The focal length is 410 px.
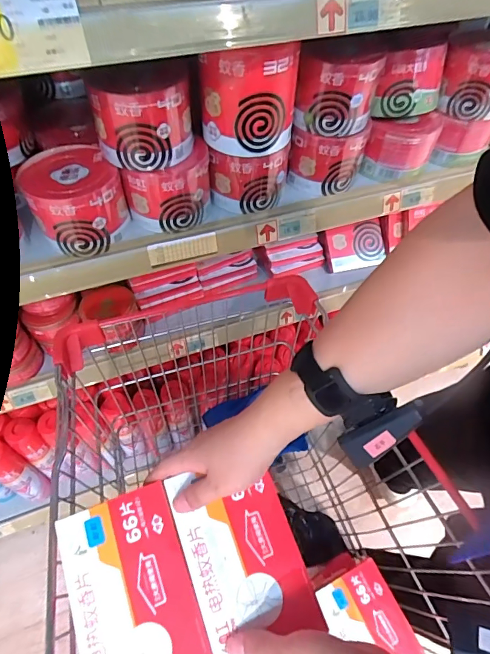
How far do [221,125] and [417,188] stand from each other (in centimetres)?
39.1

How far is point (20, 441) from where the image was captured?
862 mm

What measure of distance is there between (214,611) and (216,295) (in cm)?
63.6

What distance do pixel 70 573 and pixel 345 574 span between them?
419 millimetres

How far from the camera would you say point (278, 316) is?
91.9cm

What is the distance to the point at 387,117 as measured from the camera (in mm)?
688

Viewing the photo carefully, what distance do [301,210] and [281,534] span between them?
0.50 meters

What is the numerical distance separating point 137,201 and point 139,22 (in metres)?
0.24

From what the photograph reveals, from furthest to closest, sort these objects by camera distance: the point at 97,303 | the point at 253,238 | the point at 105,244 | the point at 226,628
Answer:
the point at 97,303 > the point at 253,238 > the point at 105,244 > the point at 226,628

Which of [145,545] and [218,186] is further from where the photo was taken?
[218,186]

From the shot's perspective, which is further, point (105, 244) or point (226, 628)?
point (105, 244)

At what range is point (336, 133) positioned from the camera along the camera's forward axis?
64.4 cm

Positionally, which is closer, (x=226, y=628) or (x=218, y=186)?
(x=226, y=628)

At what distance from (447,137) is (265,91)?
0.39m

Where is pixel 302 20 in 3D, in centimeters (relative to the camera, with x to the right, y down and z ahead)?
(6.4, -33.7, 45.4)

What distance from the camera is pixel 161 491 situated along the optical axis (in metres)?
0.42

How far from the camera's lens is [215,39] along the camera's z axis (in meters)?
0.44

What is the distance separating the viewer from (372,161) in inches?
28.76

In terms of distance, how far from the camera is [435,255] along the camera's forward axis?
0.837 feet

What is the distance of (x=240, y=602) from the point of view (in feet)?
1.25

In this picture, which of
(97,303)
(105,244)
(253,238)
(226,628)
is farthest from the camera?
(97,303)

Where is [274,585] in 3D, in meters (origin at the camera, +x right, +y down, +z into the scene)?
(0.028, 0.245, 0.391)

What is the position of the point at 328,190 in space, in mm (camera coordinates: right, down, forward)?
(145, -235, 714)
